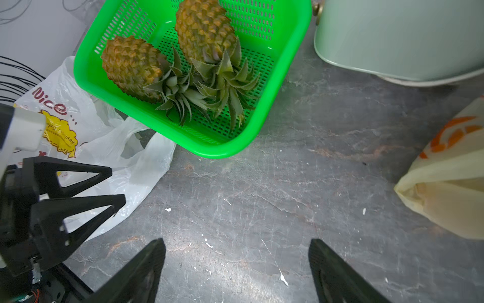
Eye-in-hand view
To point straight at the green basket at (x=271, y=23), the robot's hand shifts in its camera picture up.
Comparing the larger pineapple at (x=209, y=42) with the plastic bag at (x=88, y=135), the fingertips are nearer to the larger pineapple.
The TCP must translate sideways to align with the green basket at (x=271, y=23), by 5.7 cm to the right.
Along the tool axis, the green basket at (x=271, y=23) sits beyond the tool tip by 29.4 cm.
